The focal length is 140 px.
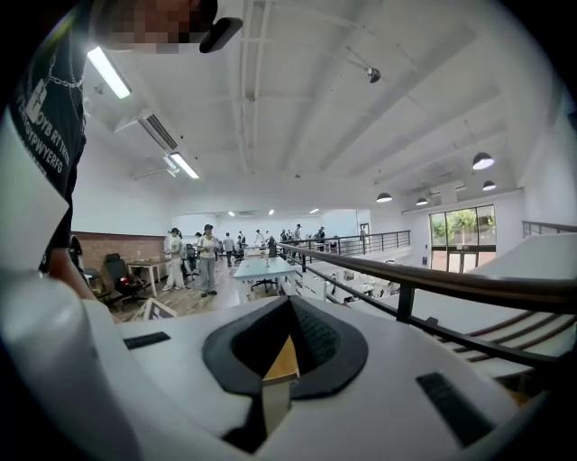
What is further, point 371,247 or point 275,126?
point 371,247

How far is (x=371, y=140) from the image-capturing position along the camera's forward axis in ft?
10.464

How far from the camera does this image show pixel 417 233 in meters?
5.702

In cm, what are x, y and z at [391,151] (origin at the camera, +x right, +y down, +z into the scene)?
(321.3, -246.6, 339.2)

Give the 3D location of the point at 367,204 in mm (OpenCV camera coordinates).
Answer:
(3355, -1074, 5437)

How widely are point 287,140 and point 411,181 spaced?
5882mm

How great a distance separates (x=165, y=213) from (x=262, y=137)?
4048 millimetres

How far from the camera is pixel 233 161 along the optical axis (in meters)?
3.789

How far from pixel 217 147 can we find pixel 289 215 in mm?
3653

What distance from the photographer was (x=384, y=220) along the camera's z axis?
18.250 feet

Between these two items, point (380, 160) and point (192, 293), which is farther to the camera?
point (380, 160)

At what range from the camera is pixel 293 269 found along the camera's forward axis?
1.868 m

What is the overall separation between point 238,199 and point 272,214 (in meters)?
1.635

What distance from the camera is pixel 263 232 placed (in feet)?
18.583

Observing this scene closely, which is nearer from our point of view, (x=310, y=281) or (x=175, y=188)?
(x=310, y=281)

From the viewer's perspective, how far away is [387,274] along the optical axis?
0.571 m

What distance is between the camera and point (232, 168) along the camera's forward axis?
417.1cm
